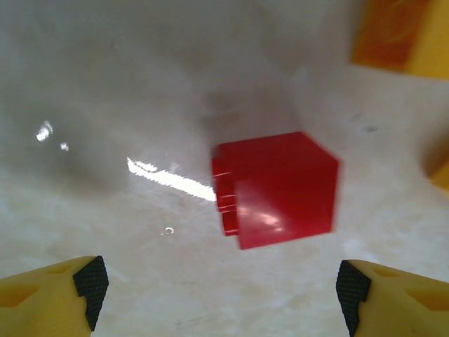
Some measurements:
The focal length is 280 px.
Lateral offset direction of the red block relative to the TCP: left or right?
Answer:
right
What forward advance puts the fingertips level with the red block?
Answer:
roughly 1.3 centimetres
